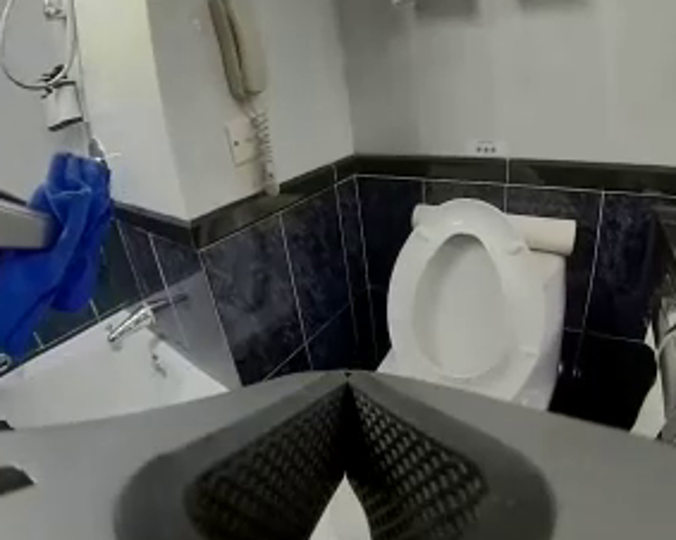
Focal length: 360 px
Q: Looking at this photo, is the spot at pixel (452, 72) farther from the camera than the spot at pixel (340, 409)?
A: Yes
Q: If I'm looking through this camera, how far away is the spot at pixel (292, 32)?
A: ~74.8 centimeters
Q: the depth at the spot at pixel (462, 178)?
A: ~88.8 centimeters
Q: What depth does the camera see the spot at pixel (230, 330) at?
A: ~82.0 centimeters
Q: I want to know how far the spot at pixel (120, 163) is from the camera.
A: ~78.5 centimeters
